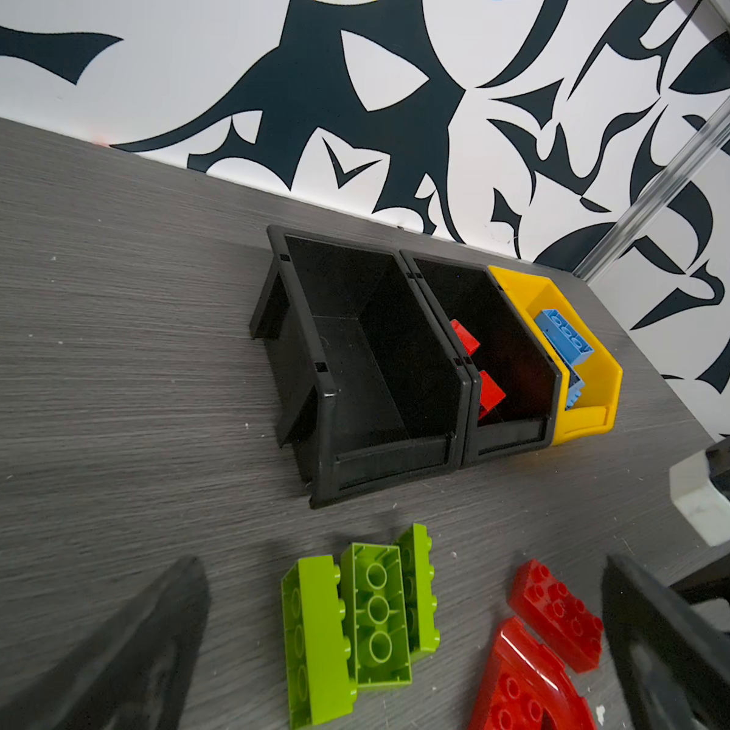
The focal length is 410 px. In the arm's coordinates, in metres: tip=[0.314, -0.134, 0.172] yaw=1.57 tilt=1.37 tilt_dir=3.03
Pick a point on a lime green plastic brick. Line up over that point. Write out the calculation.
Lime green plastic brick: at (370, 564)
Where the gripper would land: (237, 721)
Error right in the image ≈ 0.052 m
Error up in the image ≈ 0.066 m
Image right, in the arm's axes = (cos(yaw), sin(yaw)) = (cos(1.57), sin(1.57)) = (0.001, 1.000)
Image up, in the arm's axes = (-sin(yaw), cos(yaw)) = (-1.000, 0.001)
Move = error right × image right + error up × image up = 0.052 × (0.001, 1.000) + 0.066 × (-1.000, 0.001) = (-0.066, 0.052) m
Goal = tip + move = (0.314, -0.134) + (-0.066, 0.052) = (0.248, -0.082) m
Length of the move = √((-0.066)² + 0.052²) = 0.084 m
Lined up before the move (within 0.02 m)? 0.084 ≥ 0.02, so no
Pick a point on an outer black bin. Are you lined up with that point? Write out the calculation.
Outer black bin: at (370, 378)
Where the gripper would land: (237, 721)
Error right in the image ≈ 0.051 m
Error up in the image ≈ 0.223 m
Image right, in the arm's axes = (cos(yaw), sin(yaw)) = (cos(1.57), sin(1.57)) = (0.001, 1.000)
Image up, in the arm's axes = (-sin(yaw), cos(yaw)) = (-1.000, 0.001)
Move = error right × image right + error up × image up = 0.051 × (0.001, 1.000) + 0.223 × (-1.000, 0.001) = (-0.223, 0.051) m
Goal = tip + move = (0.314, -0.134) + (-0.223, 0.051) = (0.091, -0.083) m
Length of the move = √((-0.223)² + 0.051²) = 0.229 m
Lined up (within 0.02 m)? 0.229 ≥ 0.02, so no
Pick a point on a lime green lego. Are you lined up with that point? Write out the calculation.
Lime green lego: at (415, 543)
Where the gripper would land: (237, 721)
Error right in the image ≈ 0.077 m
Error up in the image ≈ 0.079 m
Image right, in the arm's axes = (cos(yaw), sin(yaw)) = (cos(1.57), sin(1.57)) = (0.001, 1.000)
Image up, in the arm's axes = (-sin(yaw), cos(yaw)) = (-1.000, 0.001)
Move = error right × image right + error up × image up = 0.077 × (0.001, 1.000) + 0.079 × (-1.000, 0.001) = (-0.079, 0.077) m
Goal = tip + move = (0.314, -0.134) + (-0.079, 0.077) = (0.235, -0.057) m
Length of the move = √((-0.079)² + 0.077²) = 0.110 m
Lined up (within 0.02 m)? 0.110 ≥ 0.02, so no
